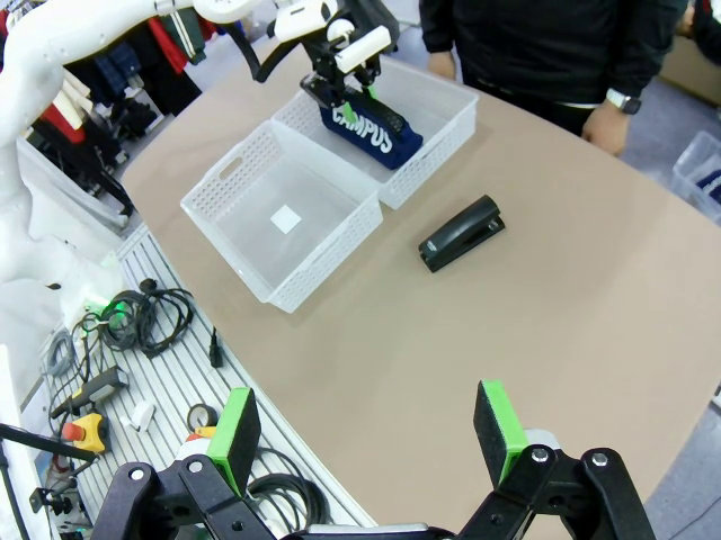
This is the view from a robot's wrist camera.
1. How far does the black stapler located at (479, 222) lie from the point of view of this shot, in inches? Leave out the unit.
19.4
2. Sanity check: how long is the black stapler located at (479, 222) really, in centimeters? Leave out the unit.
11.6
